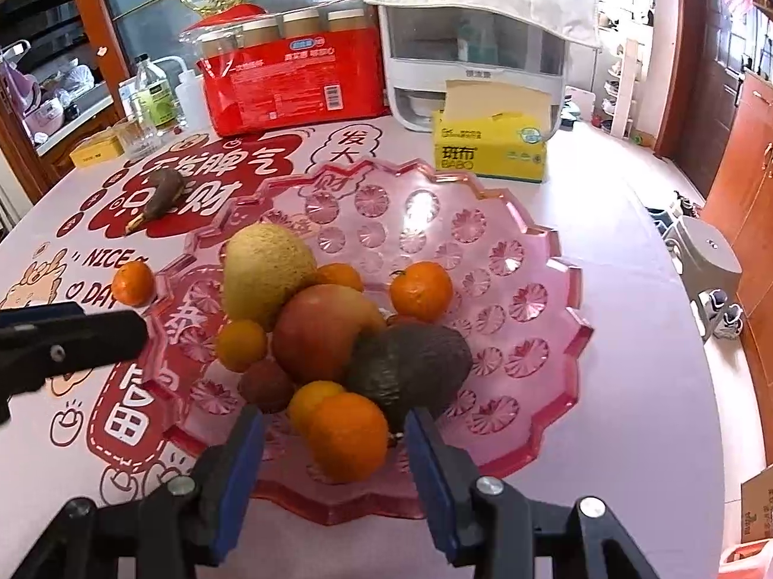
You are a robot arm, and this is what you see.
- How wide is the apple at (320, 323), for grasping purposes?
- Around 6.1 centimetres across.
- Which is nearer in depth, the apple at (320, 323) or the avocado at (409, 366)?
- Looks like the avocado.
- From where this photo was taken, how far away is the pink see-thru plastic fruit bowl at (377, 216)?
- I'd say 29.6 centimetres.
